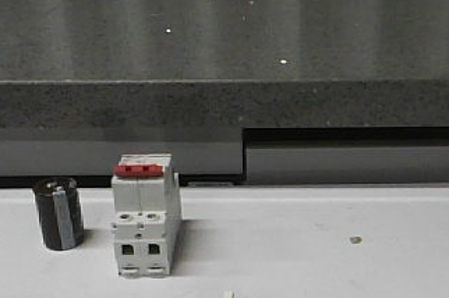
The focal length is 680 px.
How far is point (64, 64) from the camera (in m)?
0.57
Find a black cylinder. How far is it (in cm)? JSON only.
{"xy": [57, 199], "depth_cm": 47.8}
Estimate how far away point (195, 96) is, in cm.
53.4
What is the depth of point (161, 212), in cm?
45.4
